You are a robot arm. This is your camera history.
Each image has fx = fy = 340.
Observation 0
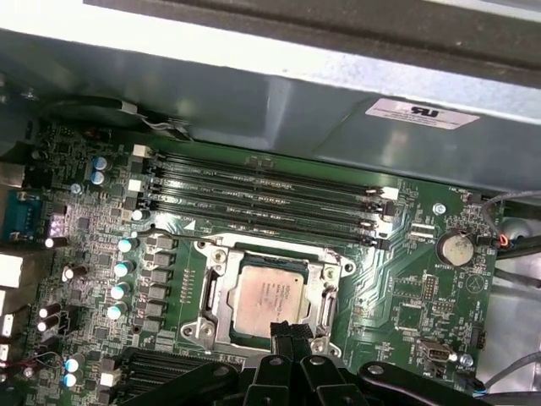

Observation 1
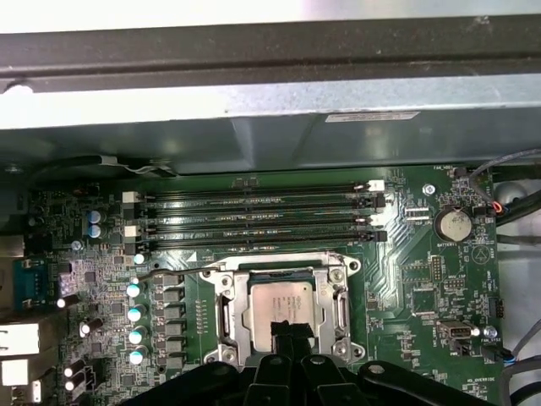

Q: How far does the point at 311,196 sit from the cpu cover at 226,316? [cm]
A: 9.3
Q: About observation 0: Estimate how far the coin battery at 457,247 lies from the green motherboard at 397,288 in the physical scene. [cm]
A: 4.6
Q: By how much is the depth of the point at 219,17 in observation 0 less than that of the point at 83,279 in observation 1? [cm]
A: 15.4
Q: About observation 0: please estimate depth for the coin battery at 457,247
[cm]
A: 21.2
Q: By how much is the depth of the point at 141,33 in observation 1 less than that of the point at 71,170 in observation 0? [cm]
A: 14.4
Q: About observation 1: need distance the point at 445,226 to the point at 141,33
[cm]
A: 20.9
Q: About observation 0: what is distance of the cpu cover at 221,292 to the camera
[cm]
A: 20.6
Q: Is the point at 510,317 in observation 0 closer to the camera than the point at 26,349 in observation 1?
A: No
